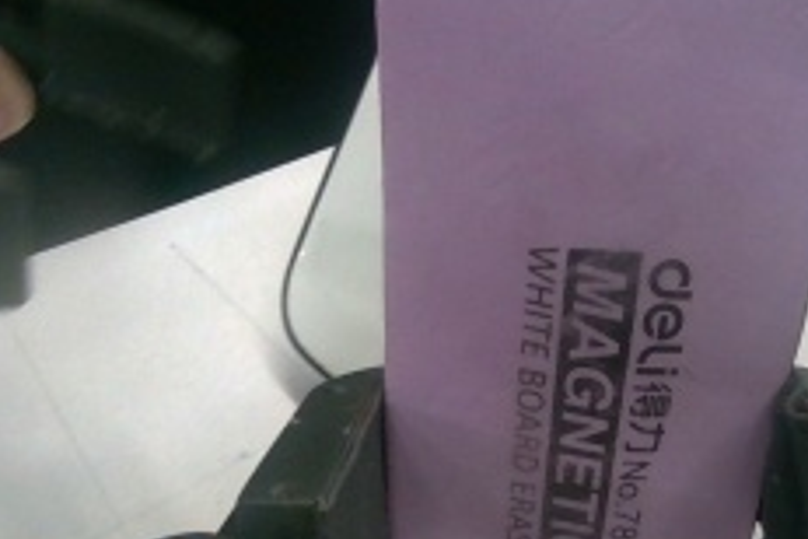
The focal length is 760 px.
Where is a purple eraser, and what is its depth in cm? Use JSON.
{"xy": [620, 96], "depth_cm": 7.5}
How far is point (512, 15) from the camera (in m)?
0.071
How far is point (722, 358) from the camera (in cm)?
8.8
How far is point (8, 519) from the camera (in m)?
0.284
